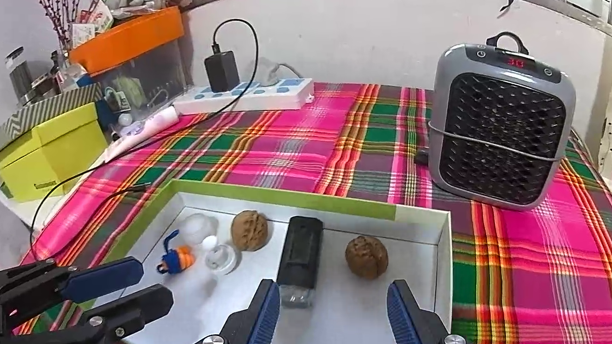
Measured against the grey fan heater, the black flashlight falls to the left in the image.
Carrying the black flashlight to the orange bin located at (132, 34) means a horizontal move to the left in the frame.
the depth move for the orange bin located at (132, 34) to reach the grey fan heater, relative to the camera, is closer
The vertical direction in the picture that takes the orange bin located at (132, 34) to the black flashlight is down.
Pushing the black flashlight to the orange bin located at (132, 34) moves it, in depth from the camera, farther
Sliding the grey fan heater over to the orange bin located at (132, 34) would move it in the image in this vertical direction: up.
